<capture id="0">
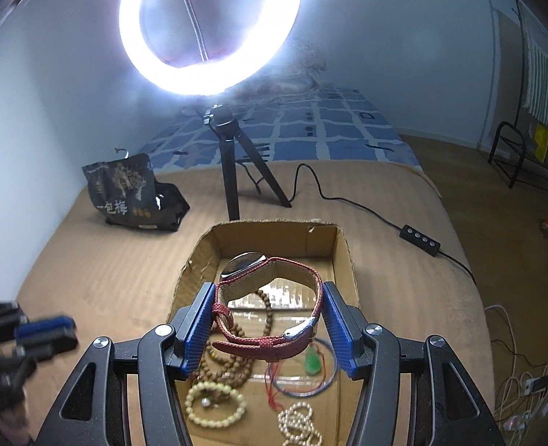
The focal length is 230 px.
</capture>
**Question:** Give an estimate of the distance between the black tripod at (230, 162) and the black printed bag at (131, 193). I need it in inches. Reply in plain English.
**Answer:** The vector from the black tripod at (230, 162) to the black printed bag at (131, 193) has a length of 8.2in.

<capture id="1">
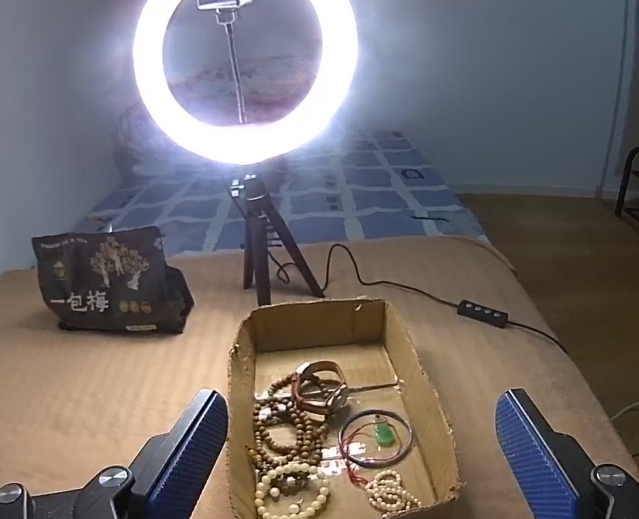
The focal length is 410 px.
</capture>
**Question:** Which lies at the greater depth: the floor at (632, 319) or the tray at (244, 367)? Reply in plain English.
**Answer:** Seen from the camera, of the floor at (632, 319) and the tray at (244, 367) the further one is the floor.

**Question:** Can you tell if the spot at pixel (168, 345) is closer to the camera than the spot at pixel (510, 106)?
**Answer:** Yes

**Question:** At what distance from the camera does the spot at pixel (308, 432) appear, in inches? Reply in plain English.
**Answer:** The z-distance from the camera to the spot at pixel (308, 432) is 13.8in.

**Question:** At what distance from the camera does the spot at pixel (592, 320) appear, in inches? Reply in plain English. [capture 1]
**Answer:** The spot at pixel (592, 320) has a depth from the camera of 38.1in.

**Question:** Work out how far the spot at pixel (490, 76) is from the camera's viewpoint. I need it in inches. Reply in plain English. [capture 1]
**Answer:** Seen from the camera, the spot at pixel (490, 76) lies at a depth of 60.7in.

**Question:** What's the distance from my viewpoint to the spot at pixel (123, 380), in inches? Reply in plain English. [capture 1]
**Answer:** The image puts the spot at pixel (123, 380) at a depth of 17.6in.

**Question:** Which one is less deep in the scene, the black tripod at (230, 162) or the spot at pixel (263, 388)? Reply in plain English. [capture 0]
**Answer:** Of the spot at pixel (263, 388) and the black tripod at (230, 162), the one nearer the lens is the spot at pixel (263, 388).

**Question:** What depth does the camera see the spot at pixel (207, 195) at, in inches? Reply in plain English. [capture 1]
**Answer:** In camera coordinates, the spot at pixel (207, 195) has a depth of 39.8in.

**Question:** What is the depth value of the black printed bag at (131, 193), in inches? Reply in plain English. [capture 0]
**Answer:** The distance from the camera to the black printed bag at (131, 193) comes out to 13.7in.

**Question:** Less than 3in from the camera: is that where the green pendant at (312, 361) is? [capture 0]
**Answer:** No

